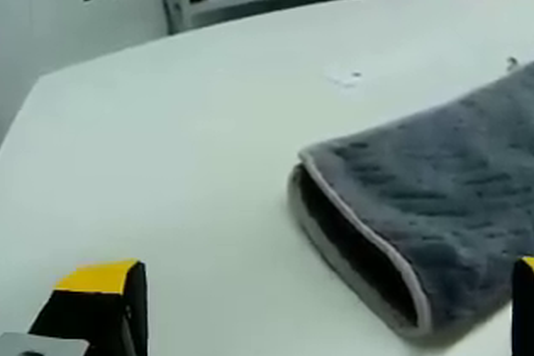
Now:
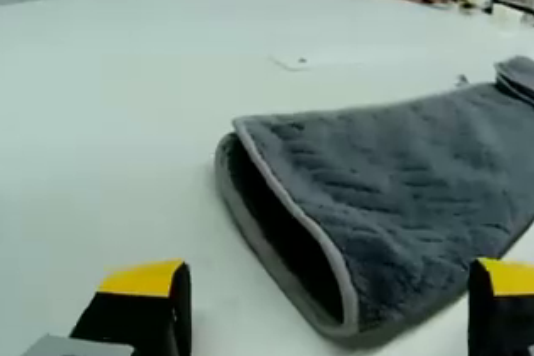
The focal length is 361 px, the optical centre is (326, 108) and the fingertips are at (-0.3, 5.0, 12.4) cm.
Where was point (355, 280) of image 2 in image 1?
[425, 286]
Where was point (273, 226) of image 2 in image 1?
[348, 245]
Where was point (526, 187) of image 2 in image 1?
out of view
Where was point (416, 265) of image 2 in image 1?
[481, 263]
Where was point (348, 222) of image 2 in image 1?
[414, 234]
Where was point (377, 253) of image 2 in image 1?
[443, 258]
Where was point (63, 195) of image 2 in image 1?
[150, 246]
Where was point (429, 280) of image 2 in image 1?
[494, 276]
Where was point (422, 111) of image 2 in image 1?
[477, 104]
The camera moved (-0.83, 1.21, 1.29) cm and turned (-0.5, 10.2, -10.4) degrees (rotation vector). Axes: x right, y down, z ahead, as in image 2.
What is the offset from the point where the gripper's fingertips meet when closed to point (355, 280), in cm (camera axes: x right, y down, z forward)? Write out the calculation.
In image 1: (425, 286)
Lens distortion: too large to triangulate
Depth by eye: about 13.0 cm
Right of the camera: about 1.1 cm
Down from the camera: about 6.8 cm
Offset = (right, down, depth) - fingertips = (1.1, 6.8, 13.0) - (-0.3, 5.0, 12.4) = (1.4, 1.8, 0.6) cm
Between the fingers? maybe
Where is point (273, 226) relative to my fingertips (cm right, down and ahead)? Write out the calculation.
In image 1: (348, 245)
Lens distortion: too large to triangulate
Depth by eye: about 17.4 cm
Right of the camera: about -2.7 cm
Down from the camera: about 5.9 cm
Offset = (right, down, depth) - fingertips = (-2.7, 5.9, 17.4) - (-0.3, 5.0, 12.4) = (-2.4, 0.9, 5.0) cm
Between the fingers? no
